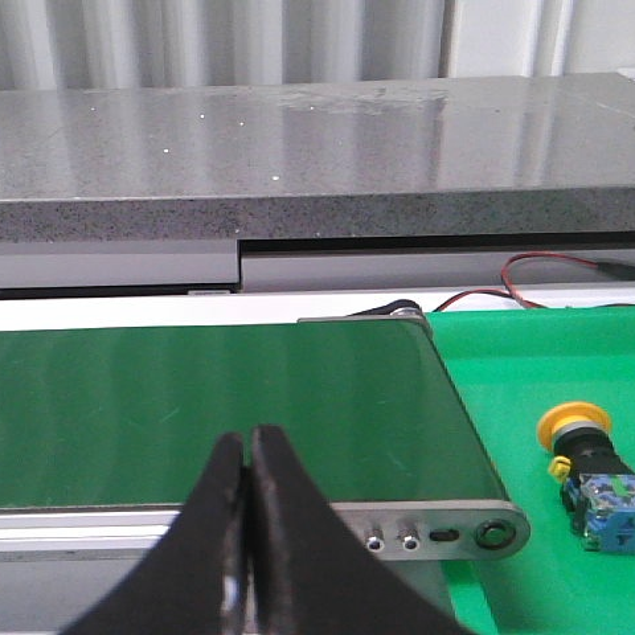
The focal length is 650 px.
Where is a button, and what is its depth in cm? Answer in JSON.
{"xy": [594, 474], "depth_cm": 32.1}
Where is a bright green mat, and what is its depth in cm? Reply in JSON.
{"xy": [565, 359], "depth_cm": 46.7}
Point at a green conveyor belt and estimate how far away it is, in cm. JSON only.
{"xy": [130, 412], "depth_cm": 31.9}
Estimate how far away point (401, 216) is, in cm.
53.2
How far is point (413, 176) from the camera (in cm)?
56.0
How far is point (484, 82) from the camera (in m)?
0.98
